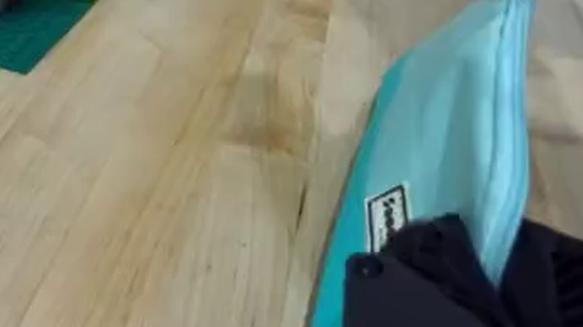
estimated depth of the brick plate located at (24, 40) = 33.4 centimeters
camera proximity point (186, 75) vs point (573, 92) = Point (186, 75)
point (269, 49) observed depth = 38.2 centimeters
point (269, 44) depth value = 38.7 centimeters
excess range of point (217, 107) relative to point (44, 219) = 7.6 centimeters
measured depth of point (234, 201) = 28.2 centimeters
